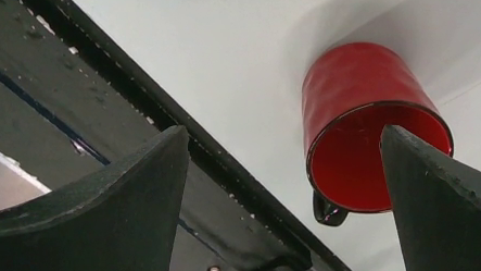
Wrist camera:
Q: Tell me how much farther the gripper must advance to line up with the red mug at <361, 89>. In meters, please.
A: Approximately 0.071 meters.
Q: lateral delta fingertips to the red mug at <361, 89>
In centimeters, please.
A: About 4.4 centimeters to the right.
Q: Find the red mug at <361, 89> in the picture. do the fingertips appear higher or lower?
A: In the picture, the fingertips appear lower than the red mug at <361, 89>.
